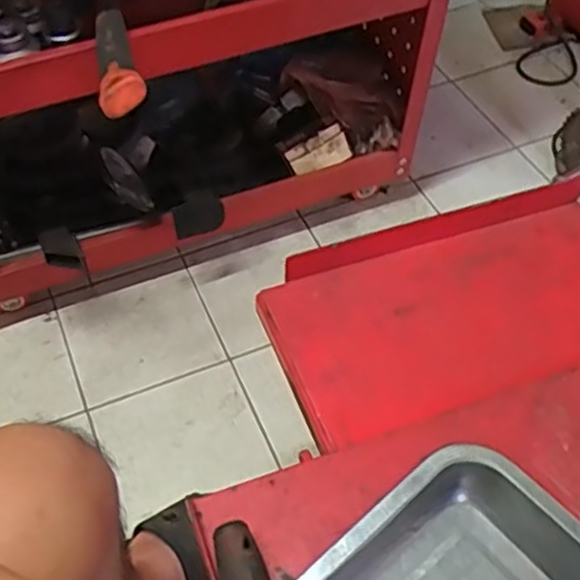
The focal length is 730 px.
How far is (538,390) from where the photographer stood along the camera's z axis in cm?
60.1

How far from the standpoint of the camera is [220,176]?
3.543 feet

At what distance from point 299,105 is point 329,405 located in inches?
23.92

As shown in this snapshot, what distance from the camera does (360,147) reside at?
1073 mm

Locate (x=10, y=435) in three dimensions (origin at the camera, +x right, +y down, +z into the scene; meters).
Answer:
(-0.144, 0.075, 0.368)

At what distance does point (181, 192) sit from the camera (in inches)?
39.88

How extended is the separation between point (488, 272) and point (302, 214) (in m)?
0.490

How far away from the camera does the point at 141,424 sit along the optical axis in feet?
3.049

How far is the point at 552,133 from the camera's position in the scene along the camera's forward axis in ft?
4.224

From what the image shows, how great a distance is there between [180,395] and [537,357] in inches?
19.51

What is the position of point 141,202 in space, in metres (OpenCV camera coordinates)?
(-0.198, -0.117, 0.954)

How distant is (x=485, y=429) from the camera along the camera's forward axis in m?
0.577

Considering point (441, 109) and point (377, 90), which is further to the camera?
point (441, 109)

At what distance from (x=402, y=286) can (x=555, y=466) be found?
19.1 cm

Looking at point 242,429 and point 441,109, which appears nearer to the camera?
point 242,429

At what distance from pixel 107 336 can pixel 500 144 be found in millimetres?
733

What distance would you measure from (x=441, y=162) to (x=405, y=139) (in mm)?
181

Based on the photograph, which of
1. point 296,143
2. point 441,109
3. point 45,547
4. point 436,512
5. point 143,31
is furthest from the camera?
point 441,109

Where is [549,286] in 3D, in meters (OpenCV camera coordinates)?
(0.232, -0.004, 0.678)

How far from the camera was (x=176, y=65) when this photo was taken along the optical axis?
0.799 meters

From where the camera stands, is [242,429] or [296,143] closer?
[242,429]

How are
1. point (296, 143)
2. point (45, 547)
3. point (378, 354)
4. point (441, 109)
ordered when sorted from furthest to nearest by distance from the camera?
point (441, 109) → point (296, 143) → point (378, 354) → point (45, 547)

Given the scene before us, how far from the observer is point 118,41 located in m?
0.689
